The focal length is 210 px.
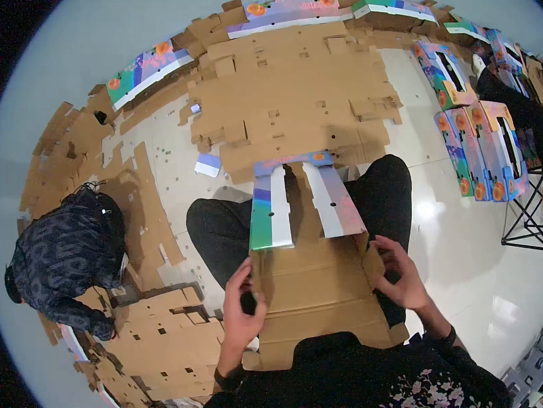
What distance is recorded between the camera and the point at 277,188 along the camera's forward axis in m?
0.56

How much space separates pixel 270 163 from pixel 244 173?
140 millimetres

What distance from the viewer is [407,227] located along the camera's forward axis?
0.47 metres

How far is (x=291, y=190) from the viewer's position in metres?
0.68

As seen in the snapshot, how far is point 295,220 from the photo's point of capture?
593mm

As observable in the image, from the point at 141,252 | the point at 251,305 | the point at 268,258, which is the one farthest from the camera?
the point at 141,252

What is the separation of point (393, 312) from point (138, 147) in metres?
1.20

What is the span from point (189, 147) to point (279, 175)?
0.46 meters

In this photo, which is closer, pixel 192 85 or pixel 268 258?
pixel 268 258

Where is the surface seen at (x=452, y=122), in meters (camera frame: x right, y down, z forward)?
(0.755, -0.371, 0.589)

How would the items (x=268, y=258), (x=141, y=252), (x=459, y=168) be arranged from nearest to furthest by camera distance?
1. (x=268, y=258)
2. (x=459, y=168)
3. (x=141, y=252)

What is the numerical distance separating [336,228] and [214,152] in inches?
23.33

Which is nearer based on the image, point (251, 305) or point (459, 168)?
point (251, 305)

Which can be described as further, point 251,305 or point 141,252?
point 141,252

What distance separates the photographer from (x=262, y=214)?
0.48 meters

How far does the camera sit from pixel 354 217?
41.9cm

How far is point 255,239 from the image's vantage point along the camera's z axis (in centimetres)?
42.8

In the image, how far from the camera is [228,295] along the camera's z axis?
353 millimetres

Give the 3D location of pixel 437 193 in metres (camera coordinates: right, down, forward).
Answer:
(0.707, -0.058, 0.686)

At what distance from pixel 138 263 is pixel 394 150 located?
1271mm

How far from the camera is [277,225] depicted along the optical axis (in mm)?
443

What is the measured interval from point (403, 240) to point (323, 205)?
0.810 feet

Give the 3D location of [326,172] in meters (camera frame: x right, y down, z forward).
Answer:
(0.157, -0.091, 0.584)
